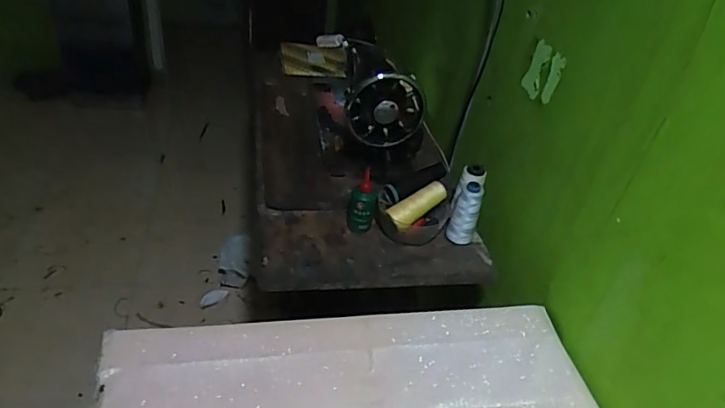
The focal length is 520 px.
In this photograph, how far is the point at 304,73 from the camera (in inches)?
51.81

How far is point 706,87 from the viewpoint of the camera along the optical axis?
501 millimetres

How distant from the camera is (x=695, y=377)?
0.515 m

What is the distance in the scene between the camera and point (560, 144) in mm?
797

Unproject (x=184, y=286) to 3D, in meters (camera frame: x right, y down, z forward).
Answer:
(-0.575, 0.266, 1.675)

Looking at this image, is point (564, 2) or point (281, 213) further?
point (281, 213)

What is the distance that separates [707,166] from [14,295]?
1.740 metres

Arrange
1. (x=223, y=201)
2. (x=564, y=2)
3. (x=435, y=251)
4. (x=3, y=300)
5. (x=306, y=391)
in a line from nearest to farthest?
(x=306, y=391), (x=564, y=2), (x=435, y=251), (x=3, y=300), (x=223, y=201)

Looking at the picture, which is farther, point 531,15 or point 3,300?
point 3,300

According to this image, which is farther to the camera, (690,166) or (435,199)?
(435,199)

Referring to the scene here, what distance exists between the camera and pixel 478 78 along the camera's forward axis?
92.9cm

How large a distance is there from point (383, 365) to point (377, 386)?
0.031 metres

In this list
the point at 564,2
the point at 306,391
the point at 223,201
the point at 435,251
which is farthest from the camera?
the point at 223,201

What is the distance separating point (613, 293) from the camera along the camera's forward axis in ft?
2.083

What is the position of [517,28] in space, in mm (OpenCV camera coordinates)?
(247, -280, 823)

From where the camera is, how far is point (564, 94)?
0.765 m

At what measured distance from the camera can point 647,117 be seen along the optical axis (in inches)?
22.85

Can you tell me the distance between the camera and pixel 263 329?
69.5 centimetres

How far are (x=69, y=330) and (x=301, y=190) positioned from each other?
3.277 ft

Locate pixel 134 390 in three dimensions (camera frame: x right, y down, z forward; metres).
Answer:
(-0.269, 0.220, 0.609)

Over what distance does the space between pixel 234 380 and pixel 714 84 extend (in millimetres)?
609

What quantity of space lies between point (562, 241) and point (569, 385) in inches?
7.77

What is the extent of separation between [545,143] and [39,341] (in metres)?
1.420
